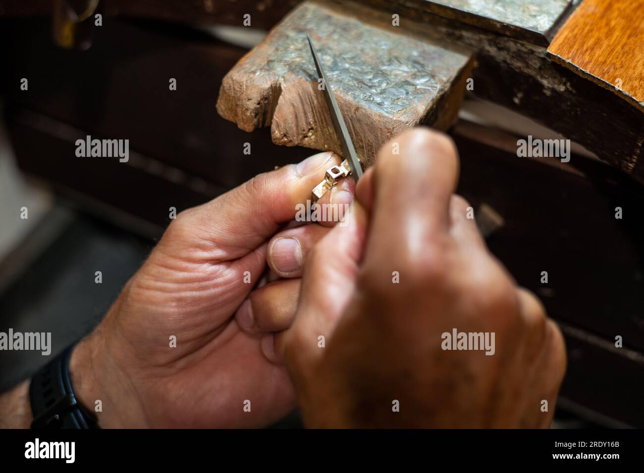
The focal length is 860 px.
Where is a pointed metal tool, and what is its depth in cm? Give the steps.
Position in the image: (337, 120)
Edge pixels: (308, 35), (358, 178)
Size in the image = √((358 − 308)² + (178 − 35)²) = 151 px
Physical size ≈ 6.5 cm
Distance = focal length × physical size ÷ size in the image = 860 × 6.5 ÷ 151 = 37.0 cm
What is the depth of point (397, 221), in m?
0.28
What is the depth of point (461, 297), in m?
0.28
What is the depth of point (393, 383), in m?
0.29
